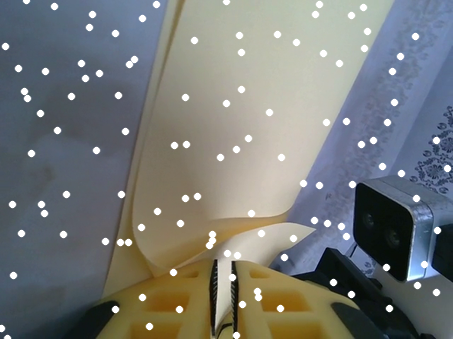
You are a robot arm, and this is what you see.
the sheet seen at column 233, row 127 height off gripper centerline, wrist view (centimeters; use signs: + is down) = -5.0
